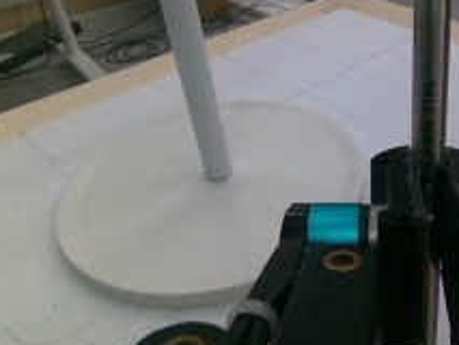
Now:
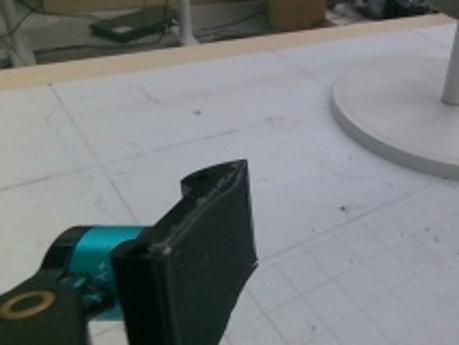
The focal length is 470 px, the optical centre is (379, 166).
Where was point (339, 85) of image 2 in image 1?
[74, 182]
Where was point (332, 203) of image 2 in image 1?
out of view
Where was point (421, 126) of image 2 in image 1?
[161, 230]
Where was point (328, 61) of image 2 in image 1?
[91, 134]
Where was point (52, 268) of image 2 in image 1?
on the gripper
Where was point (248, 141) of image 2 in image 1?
out of view
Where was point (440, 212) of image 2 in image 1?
out of view
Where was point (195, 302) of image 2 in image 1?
on the gripper
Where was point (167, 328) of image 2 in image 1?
on the gripper
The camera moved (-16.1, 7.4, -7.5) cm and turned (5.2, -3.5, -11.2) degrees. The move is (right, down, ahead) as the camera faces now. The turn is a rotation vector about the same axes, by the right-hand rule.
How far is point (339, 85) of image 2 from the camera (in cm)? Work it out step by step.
Match in image 1: (74, 182)
Lens distortion: small
Corrected for the turn = (74, 182) rotated by (-5.2, 3.5, 11.2) degrees = (111, 168)
Disparity in x = 111 - 339 = -228 px
Pixels from centre = 111 - 379 = -268 px
Depth = (focal length · move right - pixels from centre · move ahead) / disparity = (470 · (-16.1) - (-268) · (-7.5)) / (-228) = (-7567 - 2010) / (-228) = -9577 / (-228) = 42.0 cm
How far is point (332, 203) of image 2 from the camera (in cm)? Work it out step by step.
Match in image 1: out of view, so can't triangulate
Depth ≈ 29.6 cm
